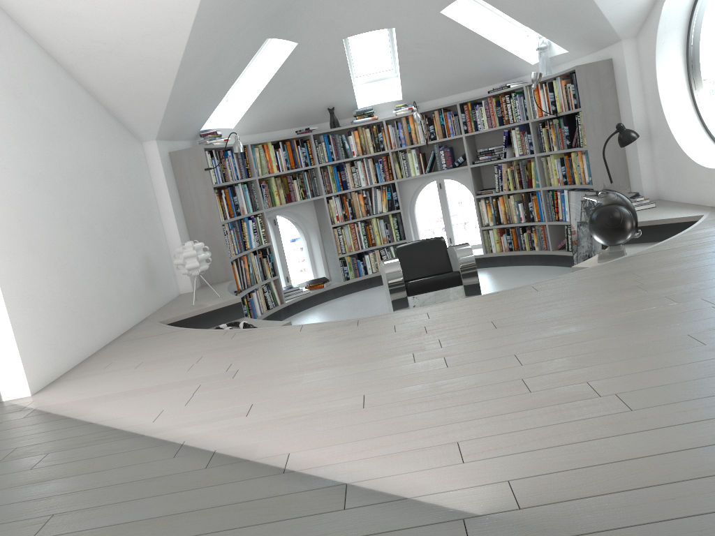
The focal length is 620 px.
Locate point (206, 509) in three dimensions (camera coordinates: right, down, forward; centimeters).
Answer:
(-43, 74, 177)

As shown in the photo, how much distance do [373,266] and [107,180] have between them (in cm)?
379

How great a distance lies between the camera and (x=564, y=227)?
7.06 metres

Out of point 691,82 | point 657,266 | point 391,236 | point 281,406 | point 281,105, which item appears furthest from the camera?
point 391,236

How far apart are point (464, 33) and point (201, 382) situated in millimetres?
5048

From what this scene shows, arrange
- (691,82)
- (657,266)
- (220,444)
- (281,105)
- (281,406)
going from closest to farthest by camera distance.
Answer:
(220,444)
(281,406)
(657,266)
(691,82)
(281,105)

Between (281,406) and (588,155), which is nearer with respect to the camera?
(281,406)

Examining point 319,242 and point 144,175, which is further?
point 319,242

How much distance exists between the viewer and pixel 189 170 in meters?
6.07

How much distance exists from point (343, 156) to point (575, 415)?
20.1ft

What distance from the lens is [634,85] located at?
18.3ft

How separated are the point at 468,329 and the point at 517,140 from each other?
4632mm

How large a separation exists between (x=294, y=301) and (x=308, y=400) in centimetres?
486

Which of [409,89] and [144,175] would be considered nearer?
[144,175]

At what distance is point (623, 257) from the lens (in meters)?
3.76

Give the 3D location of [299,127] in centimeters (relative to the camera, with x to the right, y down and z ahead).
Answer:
(-73, -154, 779)

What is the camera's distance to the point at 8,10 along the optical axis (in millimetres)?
3894

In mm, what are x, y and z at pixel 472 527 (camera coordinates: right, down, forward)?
(266, 646, 1435)

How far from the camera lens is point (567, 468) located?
5.24 feet

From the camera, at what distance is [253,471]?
195 centimetres

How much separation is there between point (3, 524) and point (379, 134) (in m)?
6.37

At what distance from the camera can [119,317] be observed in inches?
182

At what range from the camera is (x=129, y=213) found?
517 centimetres
